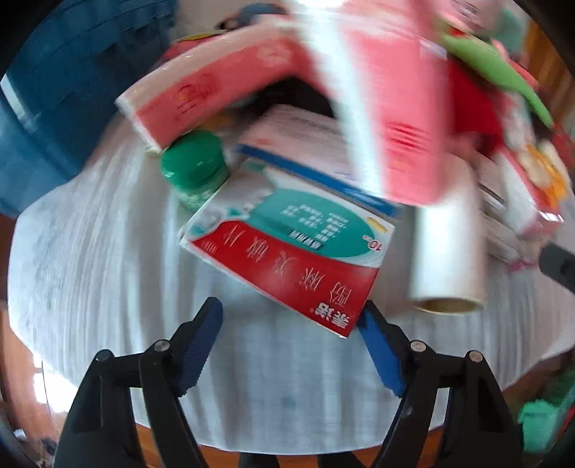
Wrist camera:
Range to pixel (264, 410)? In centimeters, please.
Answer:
That's 9.3 centimeters.
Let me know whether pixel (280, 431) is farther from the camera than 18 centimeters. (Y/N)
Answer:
N
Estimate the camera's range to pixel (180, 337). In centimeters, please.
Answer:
The camera is 7.4 centimeters from pixel (180, 337).
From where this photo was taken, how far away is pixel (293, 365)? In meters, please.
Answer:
The camera is 0.104 meters from pixel (293, 365).
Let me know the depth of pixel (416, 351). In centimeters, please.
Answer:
6.6 centimeters from the camera.
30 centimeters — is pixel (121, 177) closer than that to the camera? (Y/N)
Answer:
Y
